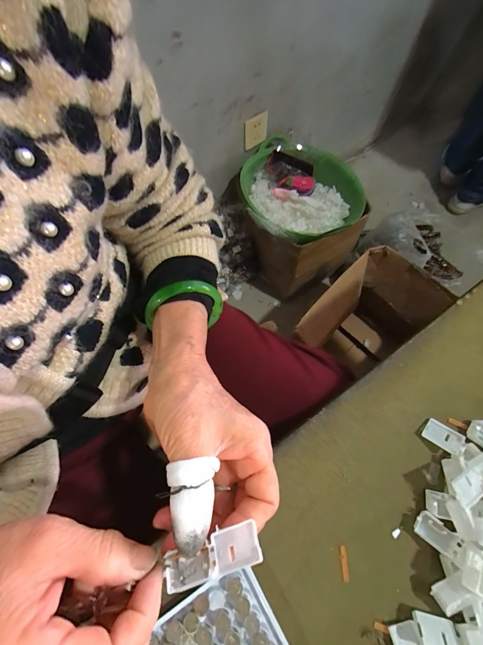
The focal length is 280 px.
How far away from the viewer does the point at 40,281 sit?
0.16 meters

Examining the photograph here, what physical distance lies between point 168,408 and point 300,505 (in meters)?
0.14

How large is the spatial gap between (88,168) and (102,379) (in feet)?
0.64

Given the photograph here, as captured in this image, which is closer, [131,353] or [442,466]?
[442,466]

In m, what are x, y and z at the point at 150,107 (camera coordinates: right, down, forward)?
(-0.070, -0.166, 0.215)

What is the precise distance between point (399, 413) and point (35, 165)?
32.4 centimetres

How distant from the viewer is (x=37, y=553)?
0.14m

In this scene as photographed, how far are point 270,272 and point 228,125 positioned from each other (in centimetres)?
47.4

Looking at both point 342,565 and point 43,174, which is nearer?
point 43,174

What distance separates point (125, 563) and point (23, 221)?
188 mm

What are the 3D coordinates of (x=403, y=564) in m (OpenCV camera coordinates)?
(0.123, 0.184, 0.212)

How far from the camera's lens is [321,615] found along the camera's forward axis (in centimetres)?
19.9

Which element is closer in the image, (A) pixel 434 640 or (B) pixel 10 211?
(B) pixel 10 211

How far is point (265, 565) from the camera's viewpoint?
0.21 metres

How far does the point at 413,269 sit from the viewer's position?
776 mm

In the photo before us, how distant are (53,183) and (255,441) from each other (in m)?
0.19

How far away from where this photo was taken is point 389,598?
0.20 m

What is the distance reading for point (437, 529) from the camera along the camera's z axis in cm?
21.4

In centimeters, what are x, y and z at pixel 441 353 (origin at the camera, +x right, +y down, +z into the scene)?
(19.9, 3.1, 27.6)

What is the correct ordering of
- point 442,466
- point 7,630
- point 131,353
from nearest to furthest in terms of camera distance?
point 7,630 → point 442,466 → point 131,353

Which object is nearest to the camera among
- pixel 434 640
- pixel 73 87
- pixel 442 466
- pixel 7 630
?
pixel 7 630

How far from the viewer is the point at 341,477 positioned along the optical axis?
9.27 inches

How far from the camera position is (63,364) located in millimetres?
213
